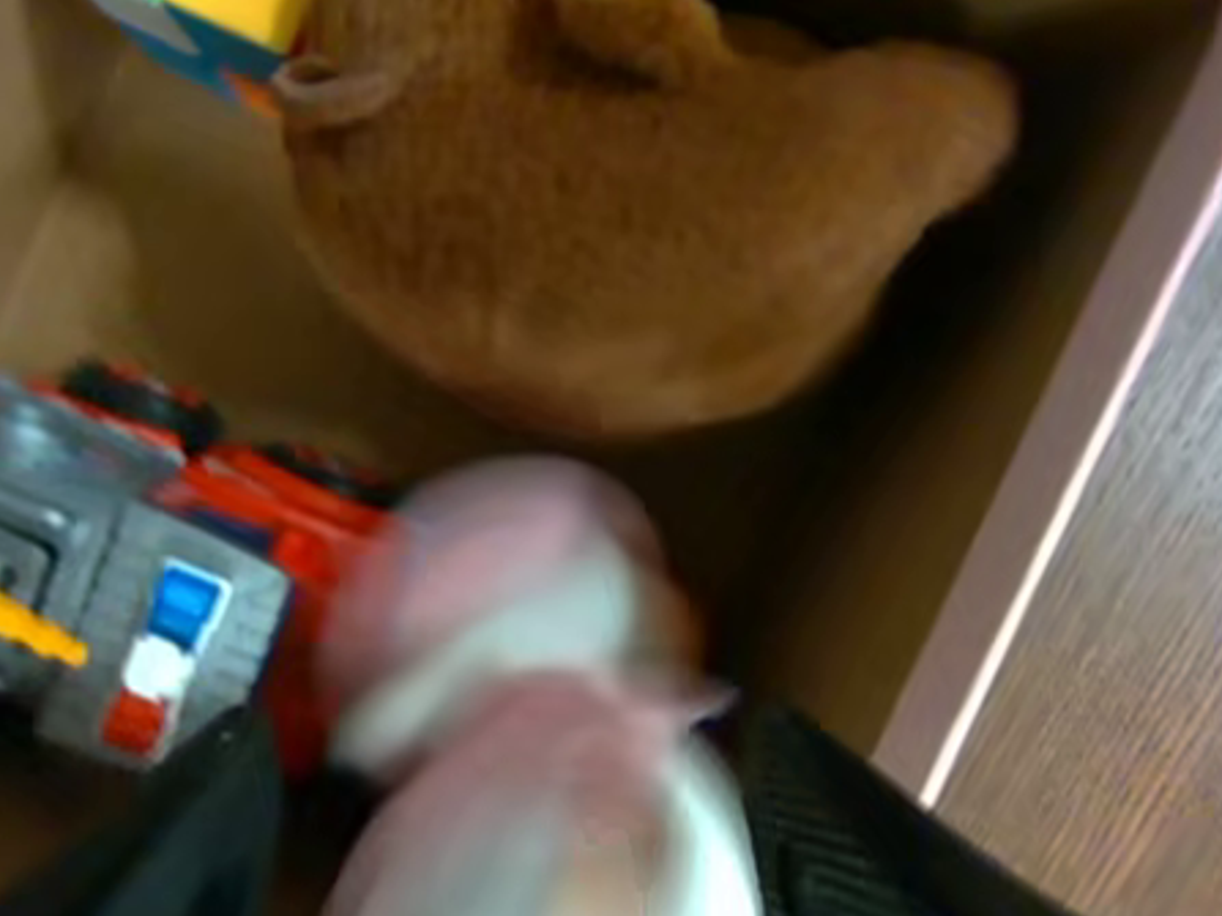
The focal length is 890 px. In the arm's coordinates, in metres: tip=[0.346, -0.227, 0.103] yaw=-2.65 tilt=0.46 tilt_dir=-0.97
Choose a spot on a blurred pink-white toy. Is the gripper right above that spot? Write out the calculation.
Blurred pink-white toy: at (515, 638)
Where the gripper would land: (526, 651)
Error right in the image: about -0.002 m
Error up in the image: about 0.002 m
Image right, in the arm's axes = (cos(yaw), sin(yaw)) = (cos(-2.65), sin(-2.65)) = (-0.882, -0.472)
Image up, in the arm's axes = (-sin(yaw), cos(yaw)) = (0.472, -0.882)
Move = error right * image right + error up * image up = -0.002 * (-0.882, -0.472) + 0.002 * (0.472, -0.882) = (0.003, -0.001) m
New position = tip + move = (0.346, -0.227) + (0.003, -0.001) = (0.349, -0.228) m
Length of the move = sqrt(0.003^2 + (-0.001)^2) = 0.003 m
Lined up (within 0.02 m)? 0.003 < 0.02, so yes
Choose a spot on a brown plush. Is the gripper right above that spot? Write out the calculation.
Brown plush: at (594, 190)
Where the gripper would land: (526, 651)
Error right in the image: about 0.009 m
Error up in the image: about 0.072 m
Image right, in the arm's axes = (cos(yaw), sin(yaw)) = (cos(-2.65), sin(-2.65)) = (-0.882, -0.472)
Image up, in the arm's axes = (-sin(yaw), cos(yaw)) = (0.472, -0.882)
Move = error right * image right + error up * image up = 0.009 * (-0.882, -0.472) + 0.072 * (0.472, -0.882) = (0.026, -0.068) m
New position = tip + move = (0.346, -0.227) + (0.026, -0.068) = (0.372, -0.295) m
Length of the move = sqrt(0.026^2 + (-0.068)^2) = 0.073 m
Lined up (within 0.02 m)? 0.073 >= 0.02, so no
